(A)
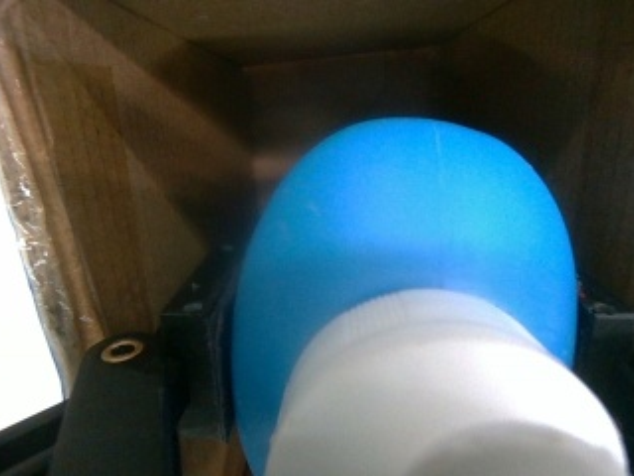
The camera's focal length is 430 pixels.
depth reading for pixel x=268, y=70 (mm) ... 205
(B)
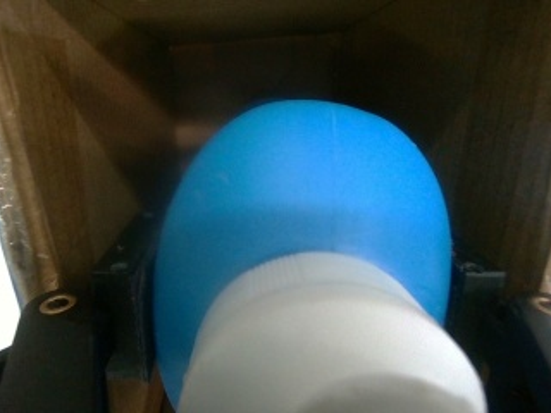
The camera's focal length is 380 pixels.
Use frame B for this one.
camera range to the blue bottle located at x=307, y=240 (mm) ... 69
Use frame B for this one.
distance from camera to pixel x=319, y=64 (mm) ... 202
